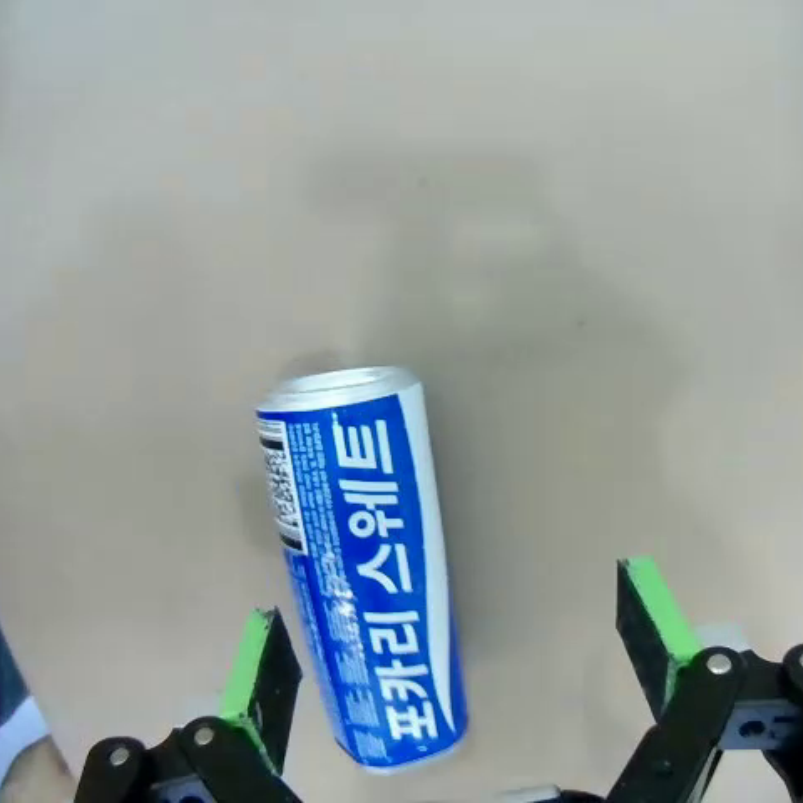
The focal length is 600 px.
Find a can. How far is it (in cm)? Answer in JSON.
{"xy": [358, 561], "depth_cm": 17.3}
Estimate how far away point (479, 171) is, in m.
0.188
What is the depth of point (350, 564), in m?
0.173
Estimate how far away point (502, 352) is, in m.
0.203
